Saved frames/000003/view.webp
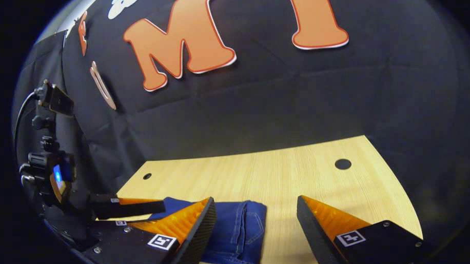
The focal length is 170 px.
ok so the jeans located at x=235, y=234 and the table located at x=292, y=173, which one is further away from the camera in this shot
The table, I'd say.
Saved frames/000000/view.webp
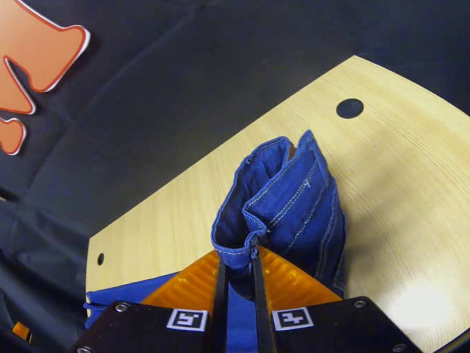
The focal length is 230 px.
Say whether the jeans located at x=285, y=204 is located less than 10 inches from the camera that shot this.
yes
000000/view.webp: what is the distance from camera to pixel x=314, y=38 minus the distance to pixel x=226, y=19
The gap is 2.8 inches.
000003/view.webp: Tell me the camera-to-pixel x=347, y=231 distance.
2.7 inches, roughly.
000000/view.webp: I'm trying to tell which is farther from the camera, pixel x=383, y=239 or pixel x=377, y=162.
Farther: pixel x=377, y=162
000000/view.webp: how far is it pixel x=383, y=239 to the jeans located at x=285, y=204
My estimate is 7.6 inches.
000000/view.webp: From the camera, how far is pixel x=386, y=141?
12.1 inches or so.
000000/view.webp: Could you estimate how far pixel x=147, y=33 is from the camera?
About 10.4 inches.
